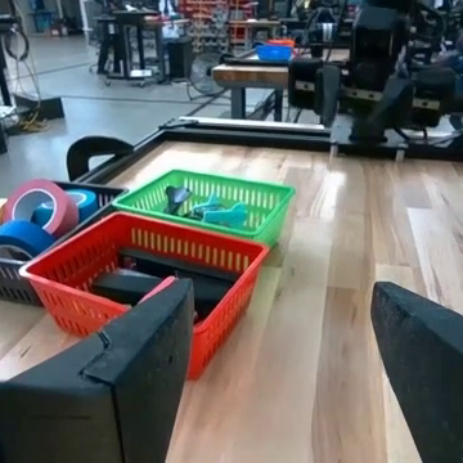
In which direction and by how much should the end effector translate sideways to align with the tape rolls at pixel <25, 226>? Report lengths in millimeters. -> That's 196 mm to the left.
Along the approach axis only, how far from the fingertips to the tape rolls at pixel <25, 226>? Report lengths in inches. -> About 9.0 in.
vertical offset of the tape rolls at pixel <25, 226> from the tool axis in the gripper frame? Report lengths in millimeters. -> It's 56 mm down.
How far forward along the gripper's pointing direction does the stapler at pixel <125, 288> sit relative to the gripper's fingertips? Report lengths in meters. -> Close to 0.200 m.
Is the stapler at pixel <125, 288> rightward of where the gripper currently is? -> No.
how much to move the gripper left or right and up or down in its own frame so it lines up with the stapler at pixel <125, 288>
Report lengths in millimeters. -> The gripper should go 108 mm to the left and 98 mm down.
